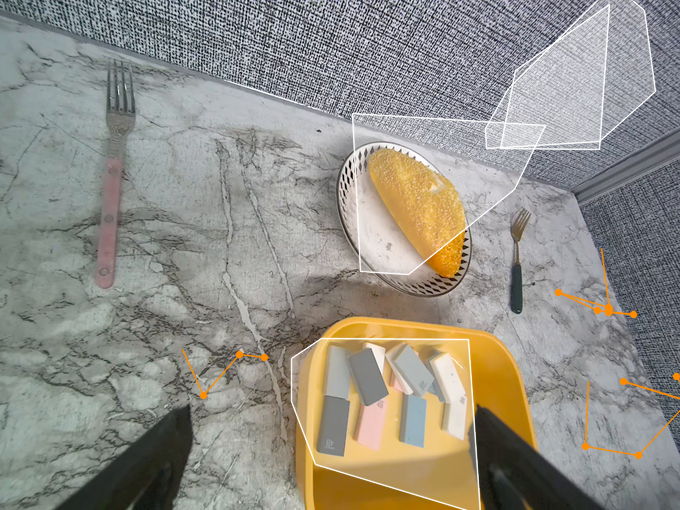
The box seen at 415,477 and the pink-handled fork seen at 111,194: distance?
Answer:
About 0.381m
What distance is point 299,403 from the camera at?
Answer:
About 0.241m
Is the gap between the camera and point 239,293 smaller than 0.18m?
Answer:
No
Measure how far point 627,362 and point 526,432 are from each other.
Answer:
About 0.412m
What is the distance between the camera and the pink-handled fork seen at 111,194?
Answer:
About 0.242m
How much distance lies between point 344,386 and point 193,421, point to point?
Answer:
About 0.132m
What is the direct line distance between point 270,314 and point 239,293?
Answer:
About 0.036m
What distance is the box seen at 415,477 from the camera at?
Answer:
About 0.284m
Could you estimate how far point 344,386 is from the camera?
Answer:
About 0.269m
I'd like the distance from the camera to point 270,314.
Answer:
About 0.276m
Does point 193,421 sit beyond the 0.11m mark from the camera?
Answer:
Yes
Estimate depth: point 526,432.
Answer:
About 0.286m
